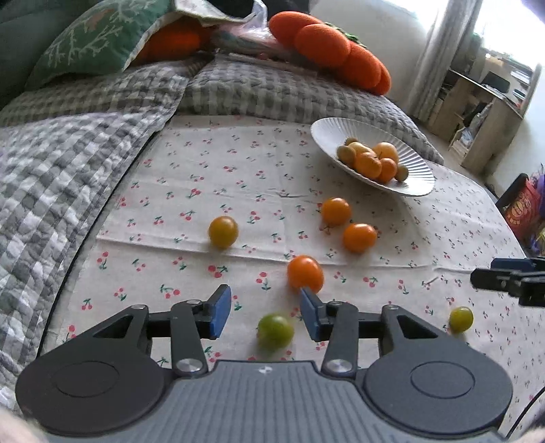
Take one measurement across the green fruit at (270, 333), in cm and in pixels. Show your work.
Real size ≈ 2.7 cm
Endpoints: (257, 333), (294, 333)
Size in pixels = 294 - 257 = 37 px
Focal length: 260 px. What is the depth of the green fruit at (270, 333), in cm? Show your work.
Distance = focal length · real size / size in pixels = 260 · 2.7 / 37 = 19.0 cm
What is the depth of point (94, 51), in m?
0.305
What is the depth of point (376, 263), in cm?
25.9
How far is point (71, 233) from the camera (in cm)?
18.9
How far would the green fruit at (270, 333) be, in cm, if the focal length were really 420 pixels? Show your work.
Distance = focal length · real size / size in pixels = 420 · 2.7 / 37 = 30.6 cm
